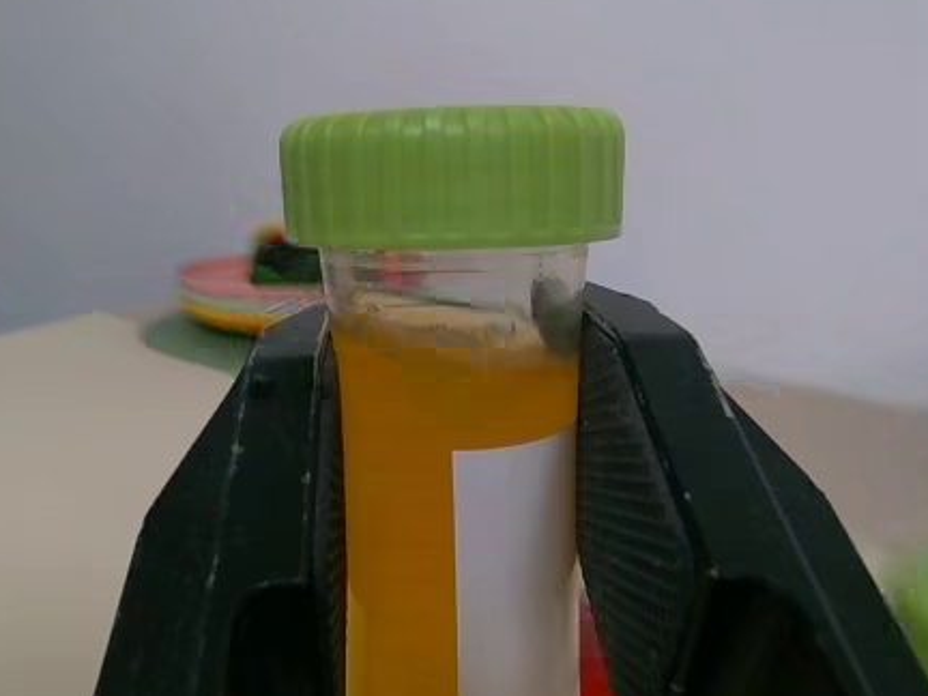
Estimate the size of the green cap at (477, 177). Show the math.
Actual size ≈ 3.1 cm
Opposite edges: (282, 177), (621, 177)
Size in the image = 621 - 282 = 339 px
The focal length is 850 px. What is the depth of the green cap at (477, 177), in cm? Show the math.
Distance = focal length · actual size / size in the image = 850 · 3.1 / 339 = 7.8 cm
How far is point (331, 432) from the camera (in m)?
0.076
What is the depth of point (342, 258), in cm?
7.8
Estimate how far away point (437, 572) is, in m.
0.080
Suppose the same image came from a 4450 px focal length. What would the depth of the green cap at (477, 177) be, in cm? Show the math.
Distance = focal length · actual size / size in the image = 4450 · 3.1 / 339 = 40.7 cm
